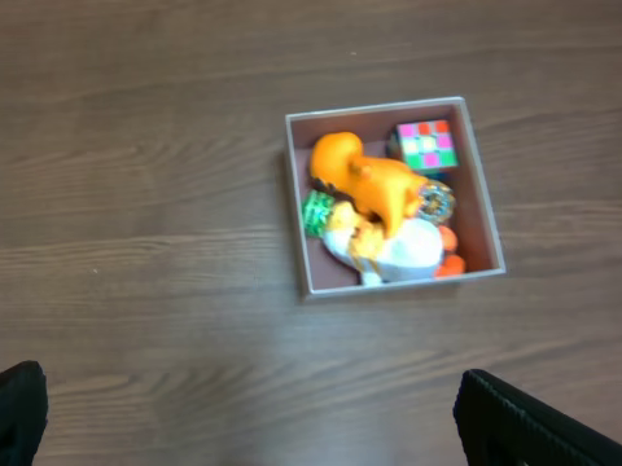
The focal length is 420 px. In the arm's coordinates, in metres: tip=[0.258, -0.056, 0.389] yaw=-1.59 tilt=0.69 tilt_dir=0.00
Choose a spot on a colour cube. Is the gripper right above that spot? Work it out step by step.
Colour cube: pixel (424, 137)
Going straight down, the gripper lands at: (256, 344)
Offset right in the image ≈ 0.187 m
Offset up in the image ≈ 0.229 m
Image right, in the arm's axes = (cos(yaw), sin(yaw)) = (cos(-1.59), sin(-1.59)) = (-0.019, -1.000)
Image up, in the arm's axes = (-sin(yaw), cos(yaw)) = (1.000, -0.019)
Move = offset right × image right + offset up × image up = 0.187 × (-0.019, -1.000) + 0.229 × (1.000, -0.019) = (0.225, -0.191) m
New position = tip + move = (0.258, -0.056) + (0.225, -0.191) = (0.483, -0.247) m
Distance to move = √(0.225² + (-0.191)²) = 0.295 m
Lined up (within 0.02 m)? 0.295 ≥ 0.02, so no
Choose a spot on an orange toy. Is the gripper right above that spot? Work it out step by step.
Orange toy: pixel (380, 183)
Going straight down, the gripper lands at: (256, 344)
Offset right in the image ≈ 0.127 m
Offset up in the image ≈ 0.165 m
Image right, in the arm's axes = (cos(yaw), sin(yaw)) = (cos(-1.59), sin(-1.59)) = (-0.019, -1.000)
Image up, in the arm's axes = (-sin(yaw), cos(yaw)) = (1.000, -0.019)
Move = offset right × image right + offset up × image up = 0.127 × (-0.019, -1.000) + 0.165 × (1.000, -0.019) = (0.163, -0.130) m
New position = tip + move = (0.258, -0.056) + (0.163, -0.130) = (0.421, -0.186) m
Distance to move = √(0.163² + (-0.130)²) = 0.208 m
Lined up (within 0.02 m)? 0.208 ≥ 0.02, so no
